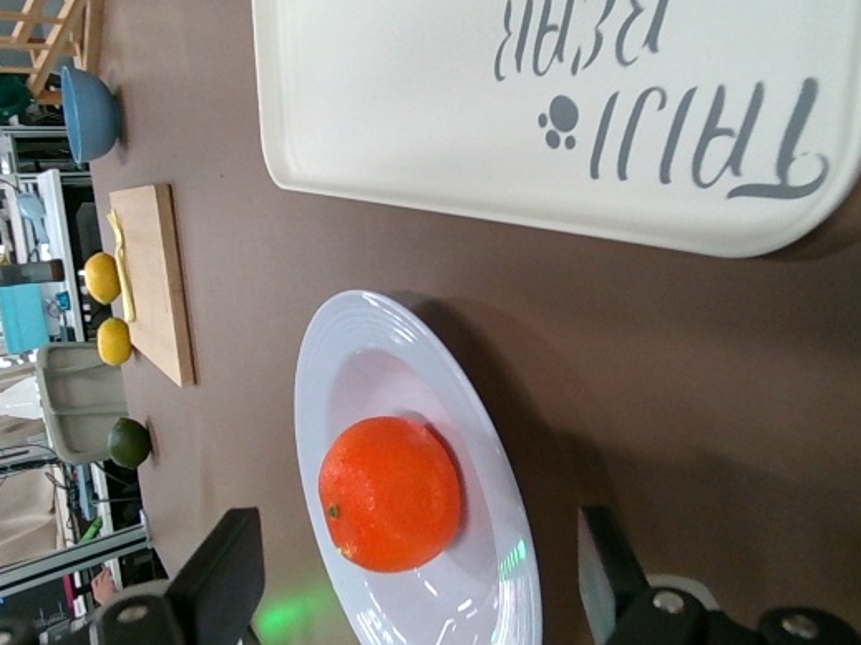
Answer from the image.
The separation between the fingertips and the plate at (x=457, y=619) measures 18.6 centimeters.
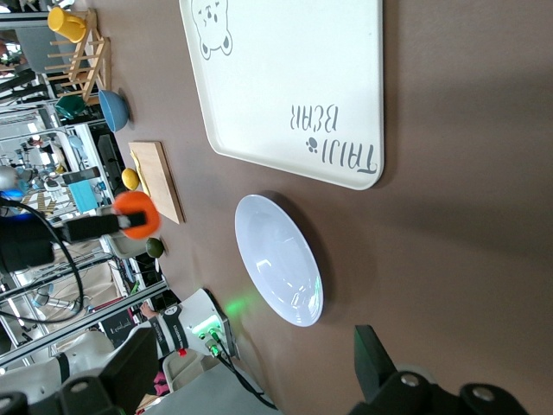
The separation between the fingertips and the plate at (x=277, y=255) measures 39.7 centimeters.
